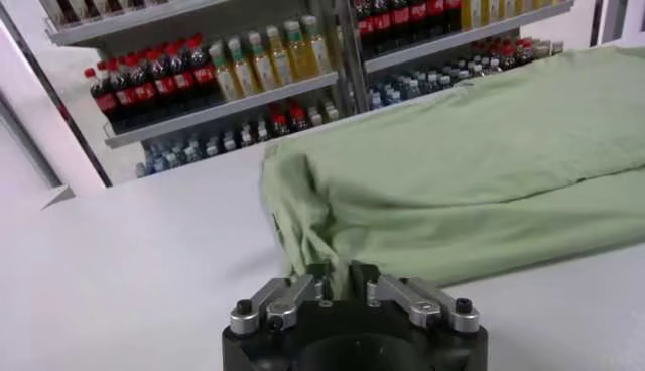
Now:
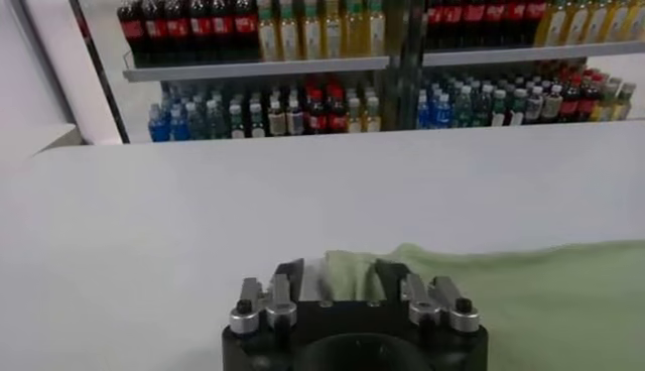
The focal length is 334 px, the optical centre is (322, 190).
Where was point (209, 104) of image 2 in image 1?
[187, 151]
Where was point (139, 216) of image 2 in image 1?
[126, 228]
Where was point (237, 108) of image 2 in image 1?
[213, 149]
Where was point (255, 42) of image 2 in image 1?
[215, 87]
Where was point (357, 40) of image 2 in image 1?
[305, 64]
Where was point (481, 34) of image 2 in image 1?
[412, 32]
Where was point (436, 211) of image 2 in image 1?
[346, 169]
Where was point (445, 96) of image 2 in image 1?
[397, 93]
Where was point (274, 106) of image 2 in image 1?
[246, 139]
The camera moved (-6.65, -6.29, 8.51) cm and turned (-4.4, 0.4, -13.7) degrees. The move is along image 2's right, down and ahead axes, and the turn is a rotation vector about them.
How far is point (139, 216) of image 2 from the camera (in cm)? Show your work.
Match in image 1: (126, 228)
Lens distortion: small
With the camera's turn undone = (126, 228) rotated by (4.4, -0.4, 13.7) degrees = (123, 155)
Shift in y = 155 - 216 = -61 px
Pixels from centre = 155 - 190 = -35 px
Depth = (focal length * move down - pixels from centre * move ahead) / shift = (334 * (-6.29) - (-35) * 8.51) / (-61) = (-2100.86 - (-297.85)) / (-61) = -1803.01 / (-61) = 29.6 cm
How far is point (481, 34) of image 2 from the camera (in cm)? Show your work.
Match in image 1: (412, 32)
Lens distortion: small
With the camera's turn undone = (412, 32) rotated by (4.4, -0.4, 13.7) degrees = (452, 27)
Shift in x = 452 - 481 = -29 px
Pixels from centre = 452 - 322 = 130 px
Depth = (focal length * move right - pixels from centre * move ahead) / shift = (334 * (-6.65) - 130 * 8.51) / (-29) = (-2221.1 - 1106.3) / (-29) = -3327.4 / (-29) = 114.7 cm
